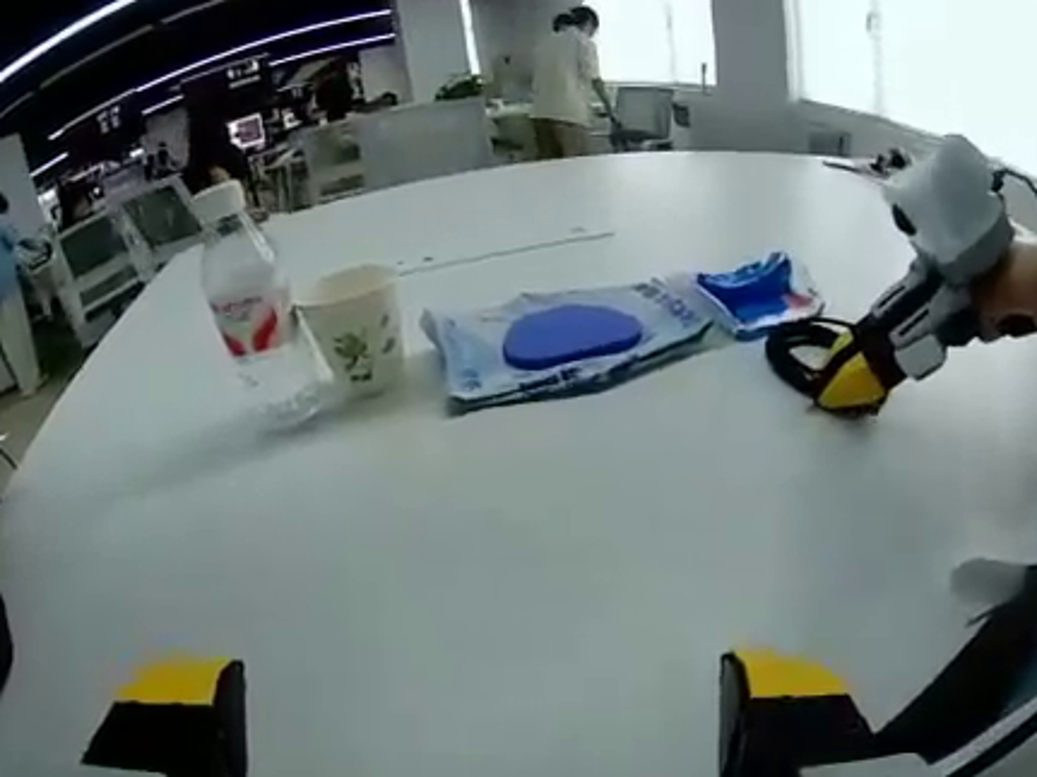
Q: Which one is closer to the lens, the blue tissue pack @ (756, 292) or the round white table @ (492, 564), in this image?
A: round white table
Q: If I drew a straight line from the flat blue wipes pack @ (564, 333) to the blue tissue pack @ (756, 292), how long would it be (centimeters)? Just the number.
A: 19.2
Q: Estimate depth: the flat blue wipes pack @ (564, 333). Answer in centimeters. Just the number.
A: 37.7
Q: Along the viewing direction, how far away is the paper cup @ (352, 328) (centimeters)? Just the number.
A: 32.9
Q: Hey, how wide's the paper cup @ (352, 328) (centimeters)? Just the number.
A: 6.1
